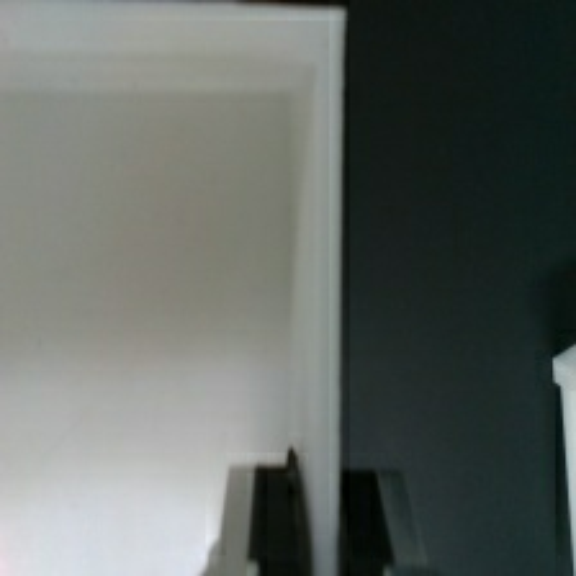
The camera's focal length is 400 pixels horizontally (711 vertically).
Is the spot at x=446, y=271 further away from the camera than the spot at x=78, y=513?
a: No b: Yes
b: Yes
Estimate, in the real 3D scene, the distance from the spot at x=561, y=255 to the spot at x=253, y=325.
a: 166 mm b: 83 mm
a: 166 mm
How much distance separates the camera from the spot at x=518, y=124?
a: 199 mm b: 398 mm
a: 199 mm
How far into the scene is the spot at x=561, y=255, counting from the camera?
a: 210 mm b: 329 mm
a: 210 mm
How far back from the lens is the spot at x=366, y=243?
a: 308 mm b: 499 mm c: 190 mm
c: 190 mm
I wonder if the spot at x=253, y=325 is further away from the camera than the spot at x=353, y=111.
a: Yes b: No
b: No
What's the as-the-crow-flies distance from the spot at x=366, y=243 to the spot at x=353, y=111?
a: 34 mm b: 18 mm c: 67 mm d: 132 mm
a: 34 mm
